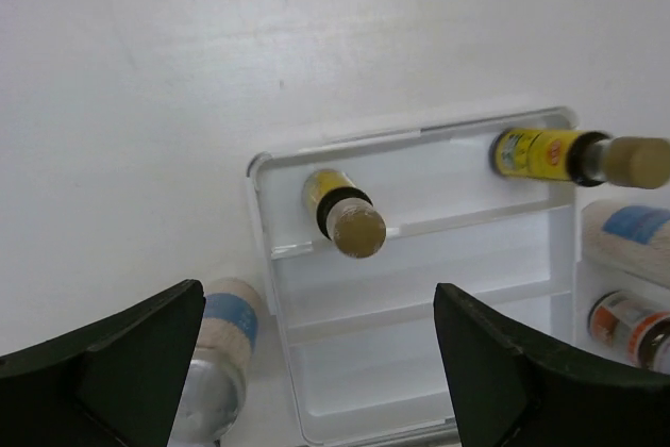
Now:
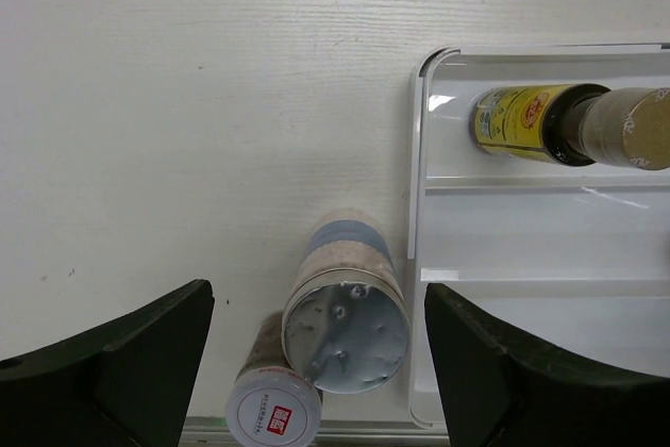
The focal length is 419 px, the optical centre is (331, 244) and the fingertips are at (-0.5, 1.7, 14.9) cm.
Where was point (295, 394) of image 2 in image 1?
[189, 445]
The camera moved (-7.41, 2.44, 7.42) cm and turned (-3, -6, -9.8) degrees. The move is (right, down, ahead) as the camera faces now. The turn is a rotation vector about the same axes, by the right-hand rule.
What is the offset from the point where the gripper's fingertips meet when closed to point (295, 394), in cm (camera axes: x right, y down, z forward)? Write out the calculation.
Same point in image 1: (189, 445)
Lens distortion: small
Corrected for the turn = (189, 445) rotated by (3, 6, 9.8) degrees = (210, 391)
Parallax in x = 210 - 295 = -85 px
Pixels from centre = 210 - 331 = -121 px
Depth = (focal length * move right - pixels from centre * move ahead) / parallax = (419 * (-7.41) - (-121) * 7.42) / (-85) = (-3104.79 - (-897.82)) / (-85) = -2206.97 / (-85) = 26.0 cm
Right of the camera = (x - centre x) * depth / focal length = (295 - 331) * 26.0 / 419 = -2.2 cm
Down from the camera = (y - centre y) * depth / focal length = (394 - 244) * 26.0 / 419 = 9.3 cm
From the fingertips = (right, down, depth) - fingertips = (-2.2, 9.3, 26.0) - (-0.5, 1.7, 14.9) = (-1.7, 7.6, 11.1) cm
Is that point where the fingertips would close? no
